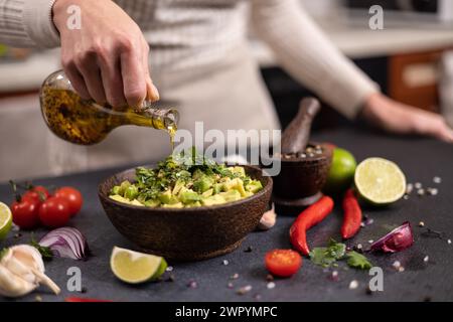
- straight-line distance the wooden pestle at (x=300, y=127) to the spot at pixel (x=178, y=6) (metres): 0.35
- the sliced red onion at (x=65, y=243) depth value (metres): 0.88
- viewer distance to the wooden pestle at (x=300, y=127) (metres): 1.00
- the red chili pepper at (x=309, y=222) z-depth (metres): 0.92
- lens-to-red cherry tomato at (x=283, y=263) distance (metres): 0.81
- Euclidean the red chili pepper at (x=309, y=222)–the sliced red onion at (x=65, y=243) (metres): 0.25
- the lime wedge at (x=136, y=266) distance from lens (metres): 0.81
